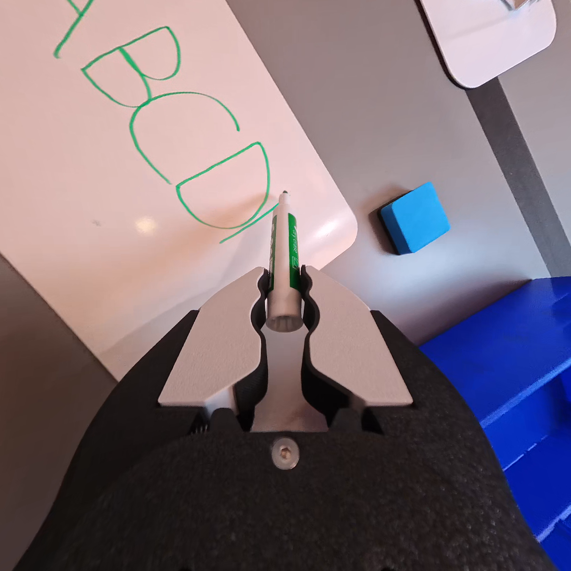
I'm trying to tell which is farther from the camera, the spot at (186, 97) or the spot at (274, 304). The spot at (186, 97).
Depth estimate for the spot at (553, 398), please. Around 29.0 centimeters.
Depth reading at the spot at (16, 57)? Around 15.4 centimeters.
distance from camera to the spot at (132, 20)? Around 16.9 centimeters.
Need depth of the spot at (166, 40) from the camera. Around 17.5 centimeters.
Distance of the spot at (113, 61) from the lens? Around 16.7 centimeters.
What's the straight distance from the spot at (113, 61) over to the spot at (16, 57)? Around 5.5 centimeters.
